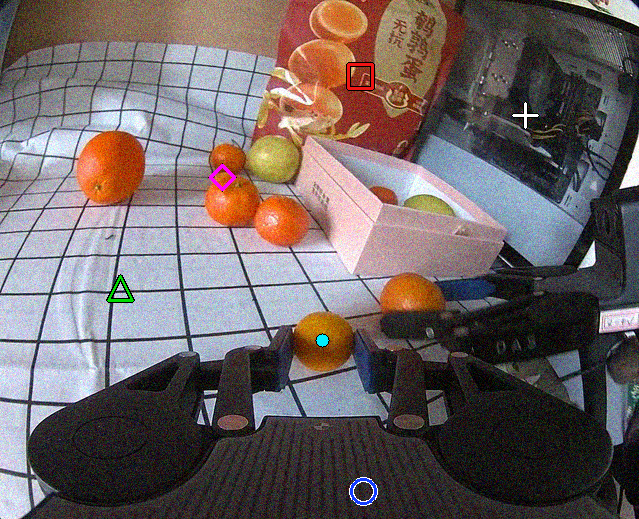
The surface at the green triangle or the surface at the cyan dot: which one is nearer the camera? the surface at the cyan dot
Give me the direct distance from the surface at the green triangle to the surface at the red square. roughly 37.6 cm
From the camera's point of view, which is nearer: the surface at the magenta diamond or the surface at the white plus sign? the surface at the magenta diamond
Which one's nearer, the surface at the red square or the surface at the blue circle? the surface at the blue circle
